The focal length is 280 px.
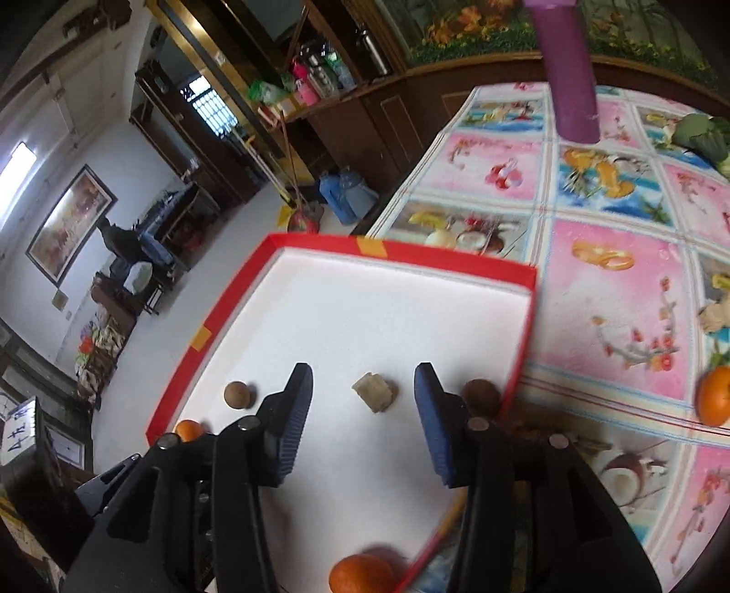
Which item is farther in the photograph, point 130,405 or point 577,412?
point 130,405

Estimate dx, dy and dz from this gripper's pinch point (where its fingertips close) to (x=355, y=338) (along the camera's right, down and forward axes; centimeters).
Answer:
(-0.5, -0.9, 7.1)

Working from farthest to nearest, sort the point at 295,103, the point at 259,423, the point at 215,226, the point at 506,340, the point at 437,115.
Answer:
the point at 215,226 > the point at 295,103 > the point at 437,115 > the point at 506,340 > the point at 259,423

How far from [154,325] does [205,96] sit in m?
4.134

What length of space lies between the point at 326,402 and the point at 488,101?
507 millimetres

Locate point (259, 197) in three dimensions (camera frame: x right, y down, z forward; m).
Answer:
(-1.288, -1.300, 3.211)

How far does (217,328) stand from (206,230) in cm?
407.6

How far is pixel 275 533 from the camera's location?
0.133 m

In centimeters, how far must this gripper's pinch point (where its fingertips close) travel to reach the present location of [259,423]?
6.1

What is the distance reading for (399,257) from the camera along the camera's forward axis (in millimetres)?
209

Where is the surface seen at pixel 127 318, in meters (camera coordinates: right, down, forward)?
(-3.228, 0.245, 2.880)

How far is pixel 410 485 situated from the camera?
12.9 centimetres

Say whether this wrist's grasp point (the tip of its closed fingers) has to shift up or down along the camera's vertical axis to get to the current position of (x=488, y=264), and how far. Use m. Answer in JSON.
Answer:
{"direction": "up", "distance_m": 0.059}

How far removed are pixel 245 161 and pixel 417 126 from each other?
3.012 meters

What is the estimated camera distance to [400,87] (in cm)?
104.8

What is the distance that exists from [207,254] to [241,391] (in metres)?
3.294

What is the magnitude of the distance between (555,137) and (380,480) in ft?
1.324

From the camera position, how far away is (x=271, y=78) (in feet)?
4.746

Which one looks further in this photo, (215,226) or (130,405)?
(215,226)

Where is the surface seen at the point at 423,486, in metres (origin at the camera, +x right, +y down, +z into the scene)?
(0.034, 0.100, 0.126)

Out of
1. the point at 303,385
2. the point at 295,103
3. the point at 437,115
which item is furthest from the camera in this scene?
the point at 295,103

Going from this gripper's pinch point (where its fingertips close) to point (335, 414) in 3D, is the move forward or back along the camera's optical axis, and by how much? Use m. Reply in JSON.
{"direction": "forward", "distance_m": 0.042}

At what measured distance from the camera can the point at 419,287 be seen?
0.201 meters

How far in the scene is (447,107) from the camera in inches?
41.13

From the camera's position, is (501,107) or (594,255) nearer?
(594,255)

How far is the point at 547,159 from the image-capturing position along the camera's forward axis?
230 millimetres

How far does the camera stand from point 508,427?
0.421 feet
